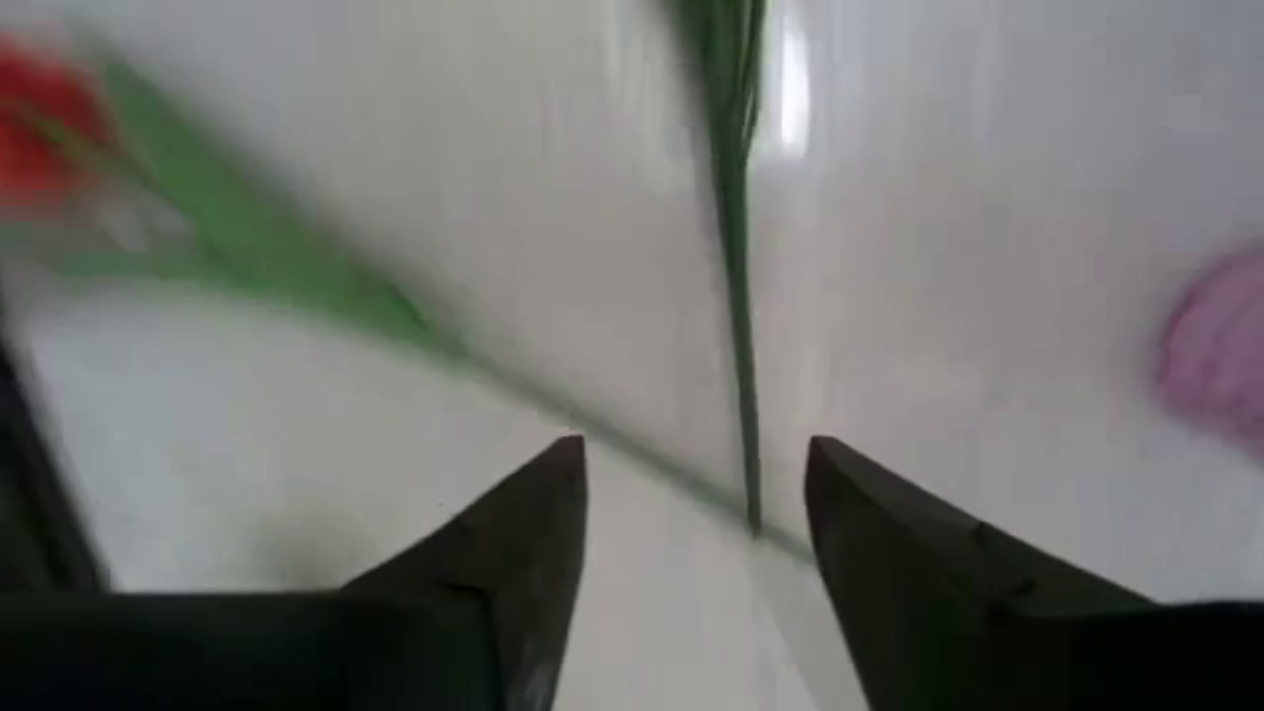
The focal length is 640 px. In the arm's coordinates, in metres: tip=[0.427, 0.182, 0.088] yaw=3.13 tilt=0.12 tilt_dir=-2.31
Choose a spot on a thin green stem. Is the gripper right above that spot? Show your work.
Thin green stem: pixel (741, 297)
Going straight down, the gripper lands at: (653, 344)
Offset right in the image ≈ 0.026 m
Offset up in the image ≈ 0.014 m
Image right, in the arm's axes = (cos(yaw), sin(yaw)) = (cos(3.13), sin(3.13)) = (-1.000, 0.012)
Image up, in the arm's axes = (-sin(yaw), cos(yaw)) = (-0.012, -1.000)
Move = offset right × image right + offset up × image up = 0.026 × (-1.000, 0.012) + 0.014 × (-0.012, -1.000) = (-0.026, -0.014) m
Goal = tip + move = (0.427, 0.182) + (-0.026, -0.014) = (0.401, 0.168) m
Distance to move = √((-0.026)² + (-0.014)²) = 0.030 m
Lined up (within 0.02 m)? 0.030 ≥ 0.02, so no
